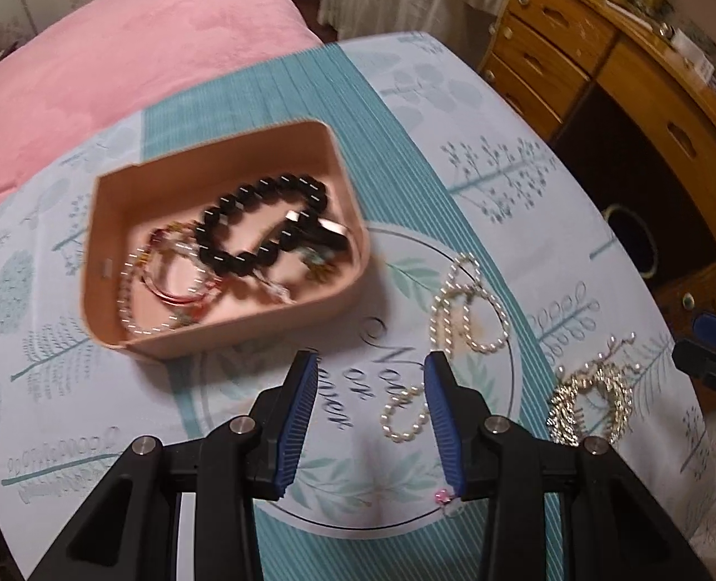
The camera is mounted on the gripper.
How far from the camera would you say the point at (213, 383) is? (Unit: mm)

about 209 mm

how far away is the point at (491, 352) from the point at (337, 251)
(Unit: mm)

about 129 mm

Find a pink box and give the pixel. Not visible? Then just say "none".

(103, 229)

